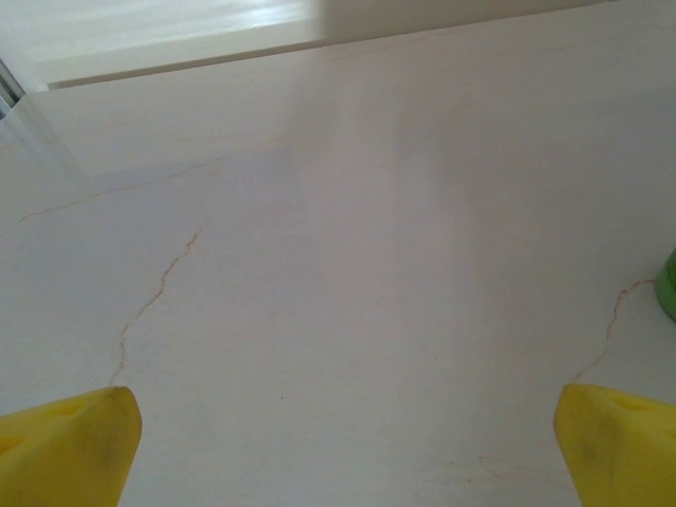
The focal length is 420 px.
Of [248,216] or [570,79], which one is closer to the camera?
[248,216]

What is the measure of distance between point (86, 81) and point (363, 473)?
45.9 cm

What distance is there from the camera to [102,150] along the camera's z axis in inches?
12.62

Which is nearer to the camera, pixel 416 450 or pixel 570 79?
pixel 416 450

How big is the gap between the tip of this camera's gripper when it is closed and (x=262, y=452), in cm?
8.4

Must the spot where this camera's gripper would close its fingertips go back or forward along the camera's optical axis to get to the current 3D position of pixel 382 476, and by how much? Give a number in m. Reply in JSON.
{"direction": "forward", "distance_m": 0.055}

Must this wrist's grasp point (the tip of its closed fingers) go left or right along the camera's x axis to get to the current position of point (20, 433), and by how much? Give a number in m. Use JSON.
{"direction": "left", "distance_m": 0.056}

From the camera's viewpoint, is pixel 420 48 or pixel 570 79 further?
pixel 420 48

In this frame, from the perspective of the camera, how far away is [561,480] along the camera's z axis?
0.140 meters

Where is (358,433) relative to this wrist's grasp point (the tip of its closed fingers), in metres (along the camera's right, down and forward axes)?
(0.006, 0.035, 0.066)

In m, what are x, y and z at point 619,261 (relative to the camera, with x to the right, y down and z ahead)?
(0.133, 0.004, 0.194)

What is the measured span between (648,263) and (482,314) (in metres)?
0.083

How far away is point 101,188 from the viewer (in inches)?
11.33

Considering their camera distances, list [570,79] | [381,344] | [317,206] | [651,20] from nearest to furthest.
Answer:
[381,344]
[317,206]
[570,79]
[651,20]

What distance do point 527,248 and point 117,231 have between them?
236mm

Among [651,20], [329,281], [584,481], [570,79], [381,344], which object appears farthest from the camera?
[651,20]

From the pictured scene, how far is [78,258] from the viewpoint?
9.61 inches

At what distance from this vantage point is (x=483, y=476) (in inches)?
5.68

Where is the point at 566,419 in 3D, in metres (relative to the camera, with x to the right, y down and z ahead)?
(0.050, 0.036, 0.090)

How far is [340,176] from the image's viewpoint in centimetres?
26.2

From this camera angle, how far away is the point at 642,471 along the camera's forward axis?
0.223 ft

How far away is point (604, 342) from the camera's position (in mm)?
170

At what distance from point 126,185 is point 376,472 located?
0.246 meters

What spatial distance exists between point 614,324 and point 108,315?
0.239 meters

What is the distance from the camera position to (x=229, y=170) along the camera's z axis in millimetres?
282

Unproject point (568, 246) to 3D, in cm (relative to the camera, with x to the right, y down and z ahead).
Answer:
(11.4, -0.3, 20.4)

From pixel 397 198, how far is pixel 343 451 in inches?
5.55
